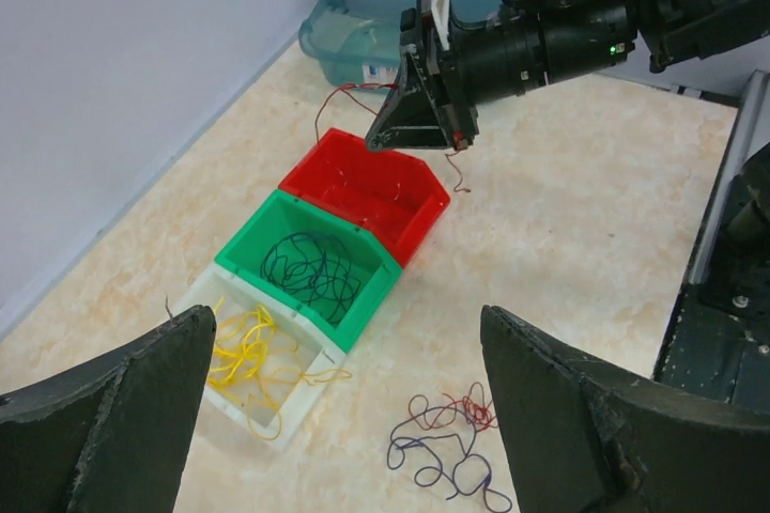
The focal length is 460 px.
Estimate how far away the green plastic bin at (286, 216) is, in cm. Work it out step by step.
Real size ≈ 18.4 cm
Edges: (250, 218), (378, 306)
Size in the image = sqrt((378 - 250)^2 + (306 - 218)^2) = 155 px
Depth = focal length * real size / size in the image = 460 * 18.4 / 155 = 54.6 cm
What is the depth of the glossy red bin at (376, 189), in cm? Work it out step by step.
Real size ≈ 18.5 cm
Edges: (311, 149), (432, 226)
Size in the image = sqrt((432 - 311)^2 + (226 - 149)^2) = 143 px
Depth = focal length * real size / size in the image = 460 * 18.5 / 143 = 59.5 cm
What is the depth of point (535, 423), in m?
0.106
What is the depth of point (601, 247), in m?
0.559
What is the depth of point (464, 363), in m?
0.510
